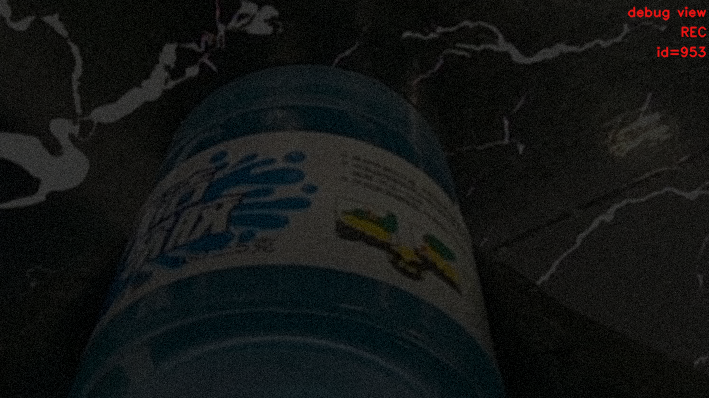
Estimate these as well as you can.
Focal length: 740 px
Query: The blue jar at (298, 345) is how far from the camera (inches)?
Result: Approximately 3 inches.
